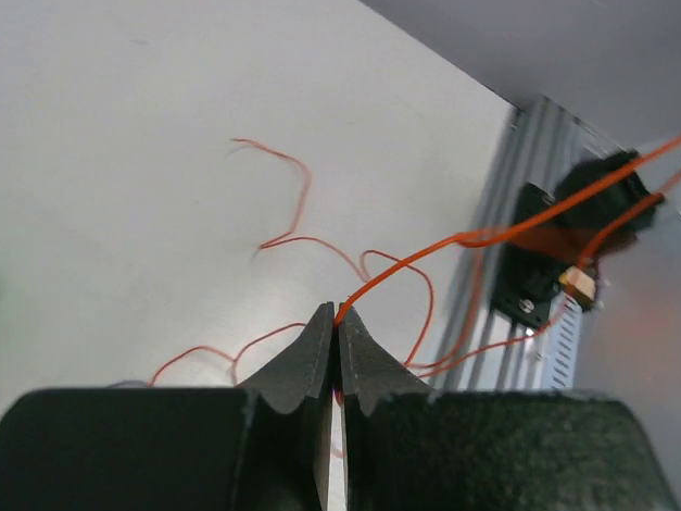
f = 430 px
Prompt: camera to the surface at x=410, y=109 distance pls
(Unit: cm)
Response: About 54.7 centimetres.

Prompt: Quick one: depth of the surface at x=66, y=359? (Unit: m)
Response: Depth: 0.305 metres.

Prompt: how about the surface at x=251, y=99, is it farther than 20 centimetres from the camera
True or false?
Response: True.

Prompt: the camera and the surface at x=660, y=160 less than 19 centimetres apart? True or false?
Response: False.

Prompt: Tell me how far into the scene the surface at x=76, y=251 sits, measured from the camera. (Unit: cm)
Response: Around 33.9 centimetres.

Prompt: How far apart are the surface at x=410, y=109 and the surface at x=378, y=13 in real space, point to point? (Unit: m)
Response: Roughly 0.236 metres in a straight line.

